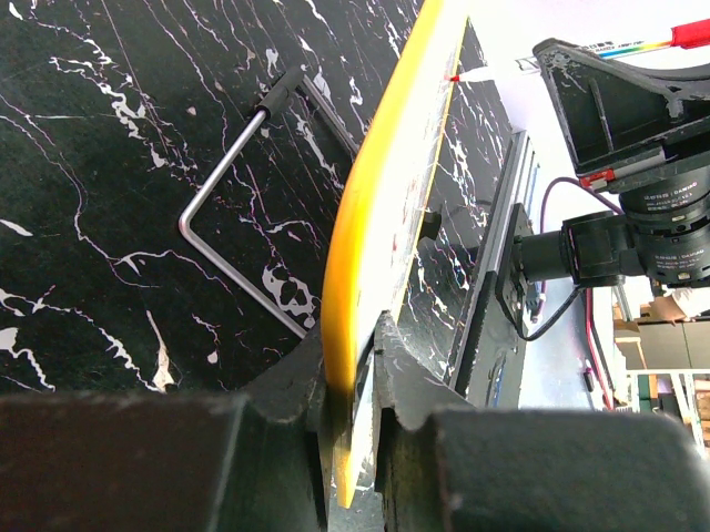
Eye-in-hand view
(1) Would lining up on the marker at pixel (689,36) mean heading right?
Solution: yes
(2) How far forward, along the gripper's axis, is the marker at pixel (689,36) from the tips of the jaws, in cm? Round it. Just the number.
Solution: 18
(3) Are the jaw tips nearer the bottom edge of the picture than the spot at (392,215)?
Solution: yes
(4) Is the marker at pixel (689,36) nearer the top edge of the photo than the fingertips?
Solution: yes
